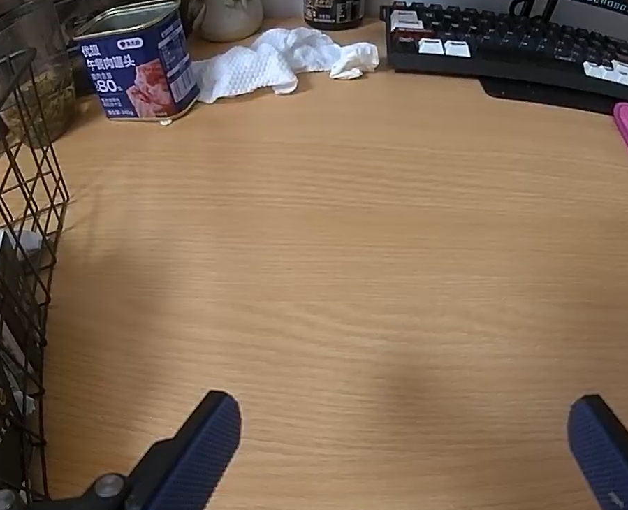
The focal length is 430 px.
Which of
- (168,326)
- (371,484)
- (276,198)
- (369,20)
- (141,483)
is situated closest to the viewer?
(141,483)

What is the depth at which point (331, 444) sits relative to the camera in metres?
0.17

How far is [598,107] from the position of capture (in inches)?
12.39

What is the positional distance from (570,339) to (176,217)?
9.38 inches

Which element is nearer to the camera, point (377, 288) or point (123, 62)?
point (377, 288)

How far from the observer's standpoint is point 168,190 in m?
0.28

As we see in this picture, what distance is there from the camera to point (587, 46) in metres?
0.34

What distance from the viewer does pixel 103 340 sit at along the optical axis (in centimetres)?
21.1

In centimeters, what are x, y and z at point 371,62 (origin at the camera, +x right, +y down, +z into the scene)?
(4.3, -16.5, 34.0)

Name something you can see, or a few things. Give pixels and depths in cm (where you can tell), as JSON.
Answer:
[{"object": "desk", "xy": [372, 254], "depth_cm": 23.1}, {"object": "wire basket", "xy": [23, 191]}]

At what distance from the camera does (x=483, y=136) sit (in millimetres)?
290

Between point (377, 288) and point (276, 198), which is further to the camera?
point (276, 198)

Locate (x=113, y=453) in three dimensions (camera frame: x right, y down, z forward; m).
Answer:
(-0.101, 0.091, 0.174)

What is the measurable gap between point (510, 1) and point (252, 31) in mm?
292

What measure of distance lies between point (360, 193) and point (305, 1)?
0.28 metres

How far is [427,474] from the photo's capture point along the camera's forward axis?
159mm

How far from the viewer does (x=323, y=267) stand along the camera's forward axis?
8.98 inches

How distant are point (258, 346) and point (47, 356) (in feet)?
0.42
